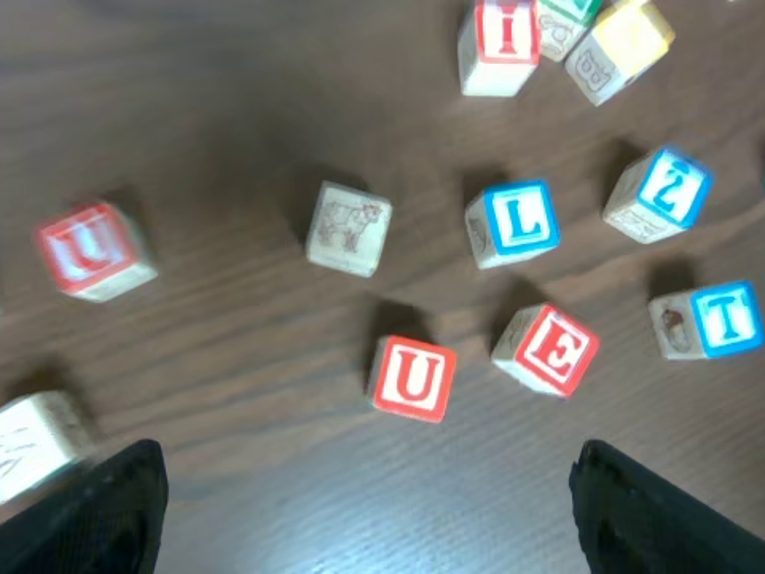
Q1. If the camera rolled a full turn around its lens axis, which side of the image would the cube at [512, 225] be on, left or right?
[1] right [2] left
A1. 1

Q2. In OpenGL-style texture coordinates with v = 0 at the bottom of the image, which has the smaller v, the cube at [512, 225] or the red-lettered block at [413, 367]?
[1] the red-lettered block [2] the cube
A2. 1

